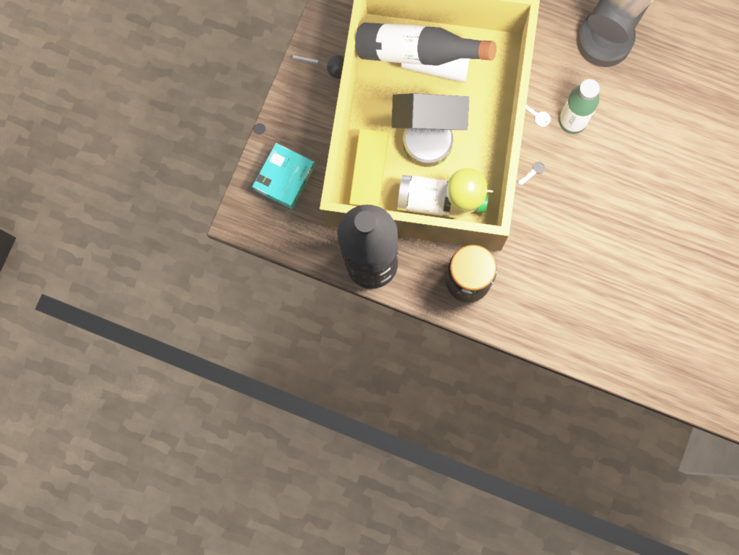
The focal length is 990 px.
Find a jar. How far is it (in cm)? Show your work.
Pixel: (470, 273)
Edge pixels: (448, 266), (493, 281)
Apparent size = √((493 − 448)² + (281 − 266)²) = 47 px
True size ≈ 7.3 cm
Distance = focal length × true size / apparent size = 990 × 7.3 / 47 = 153.8 cm
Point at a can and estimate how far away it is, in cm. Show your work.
Pixel: (427, 146)
Edge pixels: (403, 147), (451, 148)
Apparent size = √((451 − 403)² + (148 − 147)²) = 48 px
True size ≈ 8.0 cm
Distance = focal length × true size / apparent size = 990 × 8.0 / 48 = 165.0 cm
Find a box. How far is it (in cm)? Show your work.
Pixel: (430, 111)
Edge pixels: (392, 110), (468, 113)
Apparent size = √((468 − 392)² + (113 − 110)²) = 76 px
True size ≈ 12.5 cm
Distance = focal length × true size / apparent size = 990 × 12.5 / 76 = 162.8 cm
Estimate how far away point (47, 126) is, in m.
2.624
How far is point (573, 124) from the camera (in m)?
1.648
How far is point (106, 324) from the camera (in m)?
1.135
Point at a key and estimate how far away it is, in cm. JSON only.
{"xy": [534, 171], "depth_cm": 168.3}
